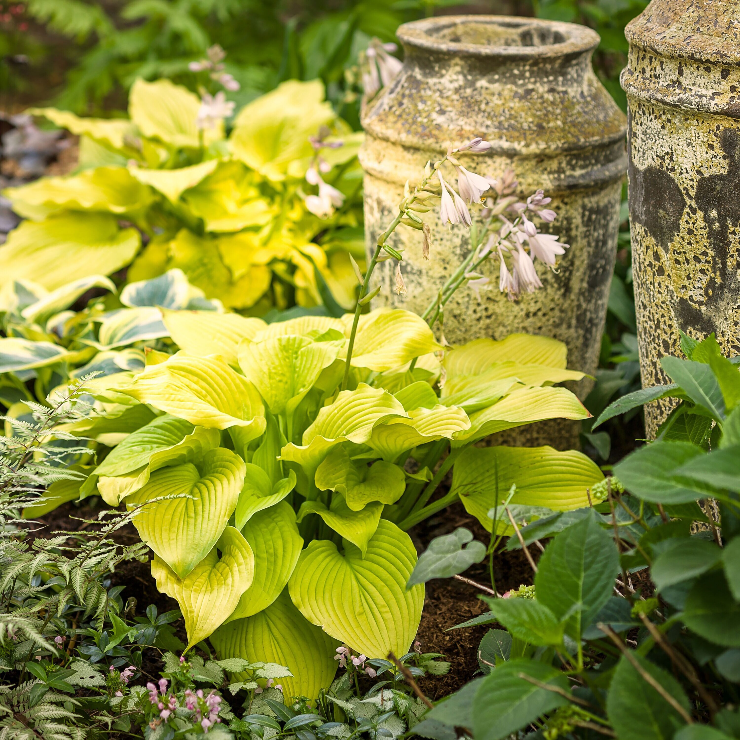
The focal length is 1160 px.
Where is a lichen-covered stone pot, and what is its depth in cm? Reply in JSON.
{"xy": [529, 140], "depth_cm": 154.6}
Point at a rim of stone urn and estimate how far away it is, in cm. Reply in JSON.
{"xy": [498, 36], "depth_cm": 175.2}
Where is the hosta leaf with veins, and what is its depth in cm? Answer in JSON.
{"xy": [527, 476], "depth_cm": 143.7}
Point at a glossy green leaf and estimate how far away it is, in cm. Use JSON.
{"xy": [361, 592], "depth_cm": 132.3}
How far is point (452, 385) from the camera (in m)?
1.561
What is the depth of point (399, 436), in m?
1.390
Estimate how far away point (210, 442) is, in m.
1.441
